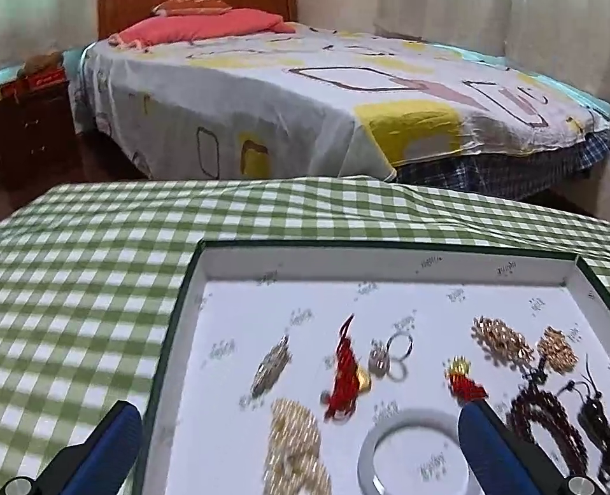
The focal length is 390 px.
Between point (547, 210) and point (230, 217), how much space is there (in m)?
0.437

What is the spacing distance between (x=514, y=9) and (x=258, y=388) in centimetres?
185.7

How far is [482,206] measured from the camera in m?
0.471

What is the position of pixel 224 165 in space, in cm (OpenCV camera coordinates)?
(-15.7, -16.5, 75.4)

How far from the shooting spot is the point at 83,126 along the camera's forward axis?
1.979 metres

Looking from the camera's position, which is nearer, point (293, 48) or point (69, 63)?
point (293, 48)

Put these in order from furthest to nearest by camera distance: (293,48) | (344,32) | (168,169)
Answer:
1. (344,32)
2. (293,48)
3. (168,169)

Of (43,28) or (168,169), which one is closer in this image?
(168,169)

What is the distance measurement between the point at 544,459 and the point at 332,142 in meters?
0.476

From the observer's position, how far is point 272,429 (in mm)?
181

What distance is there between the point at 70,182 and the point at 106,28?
941mm

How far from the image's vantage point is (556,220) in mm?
467

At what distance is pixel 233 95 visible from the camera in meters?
0.671

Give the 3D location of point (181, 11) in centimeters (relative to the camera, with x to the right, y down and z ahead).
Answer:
(-63.5, -127.1, 174.0)

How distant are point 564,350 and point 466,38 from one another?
1.777 meters

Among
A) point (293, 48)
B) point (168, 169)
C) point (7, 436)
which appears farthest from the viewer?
point (293, 48)

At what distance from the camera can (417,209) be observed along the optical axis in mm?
434

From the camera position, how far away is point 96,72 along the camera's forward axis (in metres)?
1.507

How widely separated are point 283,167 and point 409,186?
0.703ft

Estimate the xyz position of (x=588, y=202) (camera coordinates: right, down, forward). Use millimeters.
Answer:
(1251, -242, 1407)

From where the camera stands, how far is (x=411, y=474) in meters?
0.172

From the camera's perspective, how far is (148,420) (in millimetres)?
162

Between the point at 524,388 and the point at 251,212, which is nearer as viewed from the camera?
the point at 524,388
